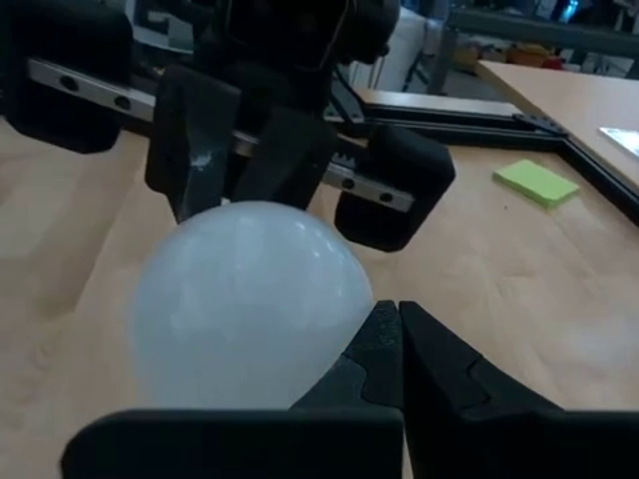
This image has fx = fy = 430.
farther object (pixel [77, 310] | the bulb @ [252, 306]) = pixel [77, 310]
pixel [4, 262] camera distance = 12.4 inches
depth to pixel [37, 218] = 14.0 inches
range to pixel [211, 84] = 6.6 inches
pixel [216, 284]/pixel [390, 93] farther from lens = pixel [390, 93]
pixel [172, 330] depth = 4.0 inches
